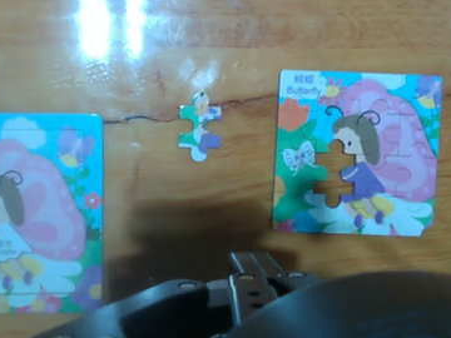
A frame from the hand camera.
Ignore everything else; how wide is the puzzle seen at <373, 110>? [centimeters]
I'd estimate 12.1 centimeters.

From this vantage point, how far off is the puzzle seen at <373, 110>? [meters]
0.422 meters from the camera.

